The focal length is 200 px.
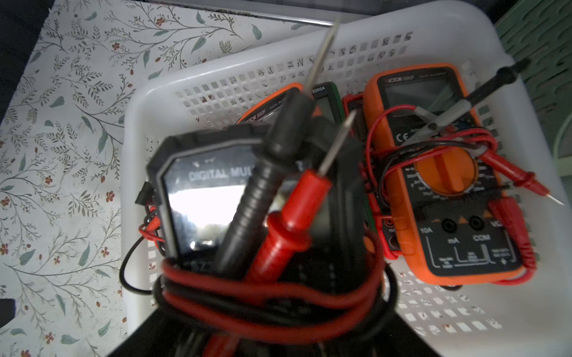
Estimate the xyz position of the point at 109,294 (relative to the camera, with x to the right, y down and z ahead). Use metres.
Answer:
(-0.251, 0.165, 0.298)

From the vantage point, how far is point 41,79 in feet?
1.271

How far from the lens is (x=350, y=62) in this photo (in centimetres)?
20.7

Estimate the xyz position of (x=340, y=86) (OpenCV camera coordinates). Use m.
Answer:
(0.072, -0.098, 0.233)

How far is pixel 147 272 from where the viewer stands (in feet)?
0.619

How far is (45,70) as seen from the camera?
0.390 meters

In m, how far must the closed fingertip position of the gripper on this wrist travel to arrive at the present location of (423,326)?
0.146

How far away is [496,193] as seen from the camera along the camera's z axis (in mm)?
149

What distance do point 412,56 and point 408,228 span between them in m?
0.162

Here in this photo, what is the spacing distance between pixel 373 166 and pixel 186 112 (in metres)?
0.209

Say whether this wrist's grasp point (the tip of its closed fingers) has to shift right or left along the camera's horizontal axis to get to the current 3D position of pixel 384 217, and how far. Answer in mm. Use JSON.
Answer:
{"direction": "right", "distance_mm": 102}

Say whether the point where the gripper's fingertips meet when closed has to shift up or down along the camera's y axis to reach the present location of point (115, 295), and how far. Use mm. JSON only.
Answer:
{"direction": "down", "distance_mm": 114}

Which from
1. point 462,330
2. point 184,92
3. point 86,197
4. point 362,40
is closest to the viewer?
point 462,330

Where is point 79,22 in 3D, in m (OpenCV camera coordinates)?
(-0.393, -0.285, 0.397)

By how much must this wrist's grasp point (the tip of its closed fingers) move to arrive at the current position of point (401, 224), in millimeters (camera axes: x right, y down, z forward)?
(101, -13, 70)

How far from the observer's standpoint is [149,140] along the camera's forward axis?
0.220 meters

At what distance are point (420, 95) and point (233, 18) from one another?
32.0 cm

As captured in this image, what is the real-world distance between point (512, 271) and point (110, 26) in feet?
2.083

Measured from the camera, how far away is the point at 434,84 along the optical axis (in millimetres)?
183

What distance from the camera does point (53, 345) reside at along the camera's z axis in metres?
0.298

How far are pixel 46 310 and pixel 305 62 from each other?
49.9 centimetres

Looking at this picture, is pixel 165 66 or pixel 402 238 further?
pixel 165 66

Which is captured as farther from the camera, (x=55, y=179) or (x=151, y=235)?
(x=55, y=179)

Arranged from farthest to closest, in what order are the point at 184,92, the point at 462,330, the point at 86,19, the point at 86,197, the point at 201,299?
the point at 86,19
the point at 86,197
the point at 184,92
the point at 462,330
the point at 201,299

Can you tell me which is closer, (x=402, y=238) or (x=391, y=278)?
(x=391, y=278)

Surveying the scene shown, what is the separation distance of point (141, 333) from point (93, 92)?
460 mm

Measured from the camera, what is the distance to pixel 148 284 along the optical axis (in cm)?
18.8
